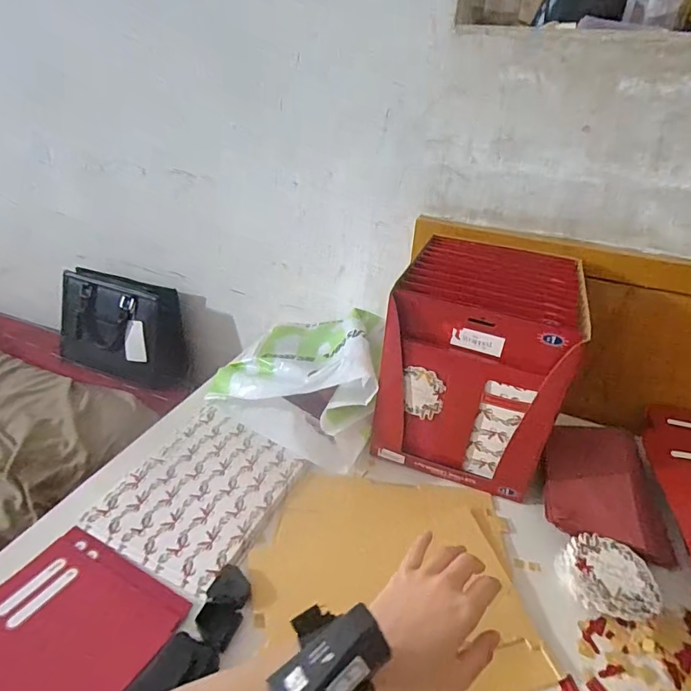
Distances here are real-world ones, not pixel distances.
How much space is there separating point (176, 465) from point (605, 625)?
507mm

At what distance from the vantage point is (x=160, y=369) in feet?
3.23

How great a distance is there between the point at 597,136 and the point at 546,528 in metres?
0.50

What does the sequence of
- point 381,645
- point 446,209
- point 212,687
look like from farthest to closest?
point 446,209, point 212,687, point 381,645

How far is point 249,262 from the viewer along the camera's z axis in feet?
2.98

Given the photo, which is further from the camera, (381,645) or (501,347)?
(501,347)

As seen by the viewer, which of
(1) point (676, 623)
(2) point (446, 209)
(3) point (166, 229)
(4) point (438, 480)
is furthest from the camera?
(3) point (166, 229)

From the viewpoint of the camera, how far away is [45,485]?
711mm

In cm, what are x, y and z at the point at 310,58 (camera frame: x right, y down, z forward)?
(-5.2, -42.4, 69.3)

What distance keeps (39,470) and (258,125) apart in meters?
0.64

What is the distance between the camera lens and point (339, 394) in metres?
0.62

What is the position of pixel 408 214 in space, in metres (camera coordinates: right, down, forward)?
(0.098, -0.203, 0.728)

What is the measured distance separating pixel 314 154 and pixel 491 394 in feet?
1.57

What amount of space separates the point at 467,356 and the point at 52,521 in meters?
0.51

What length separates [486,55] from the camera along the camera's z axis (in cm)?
60.1

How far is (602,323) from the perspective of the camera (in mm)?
677

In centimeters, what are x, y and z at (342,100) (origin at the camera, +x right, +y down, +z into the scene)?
(-0.5, -36.5, 69.7)

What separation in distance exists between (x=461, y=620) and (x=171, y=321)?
822 millimetres

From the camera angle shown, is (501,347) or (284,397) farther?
(284,397)

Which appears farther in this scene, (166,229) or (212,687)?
(166,229)

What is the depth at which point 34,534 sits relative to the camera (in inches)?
20.32

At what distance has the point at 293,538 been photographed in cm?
52.8

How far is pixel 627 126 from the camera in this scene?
585 millimetres
